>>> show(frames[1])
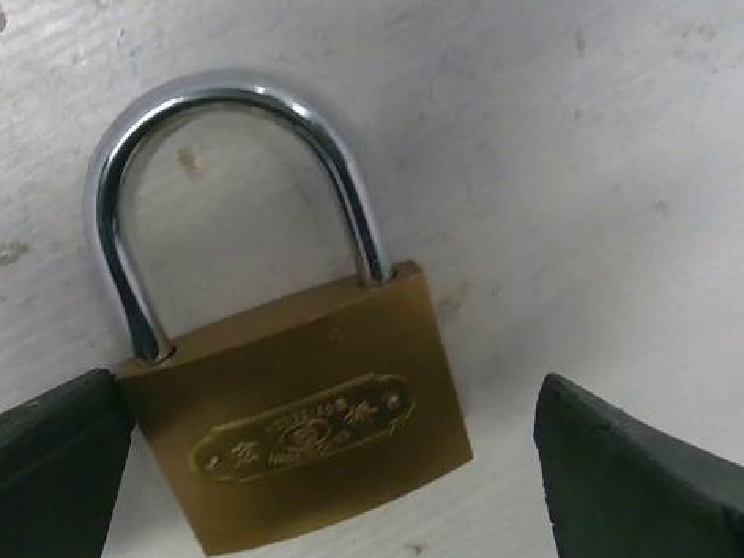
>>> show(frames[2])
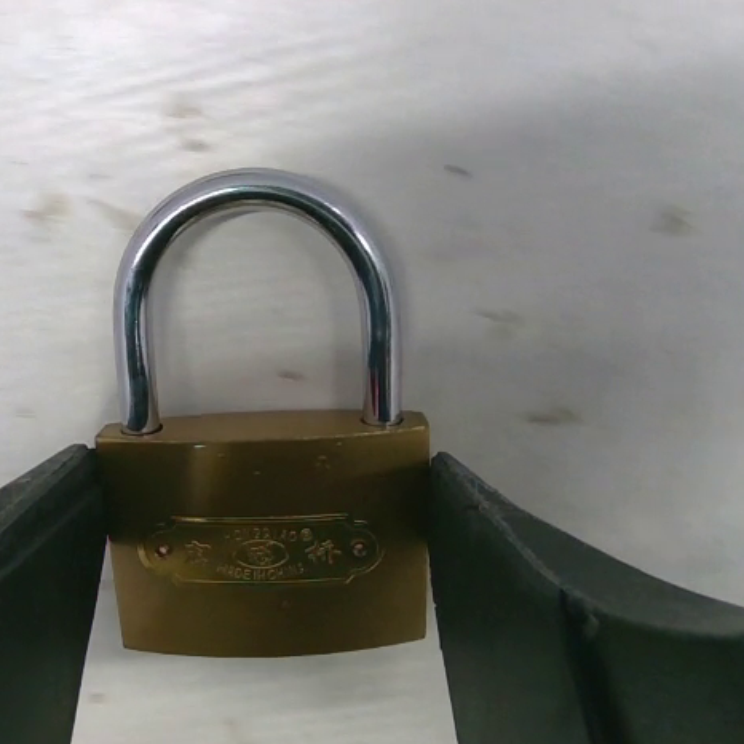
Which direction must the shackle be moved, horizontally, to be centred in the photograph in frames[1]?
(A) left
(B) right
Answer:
(B)
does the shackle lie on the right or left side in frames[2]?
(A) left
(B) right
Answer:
(A)
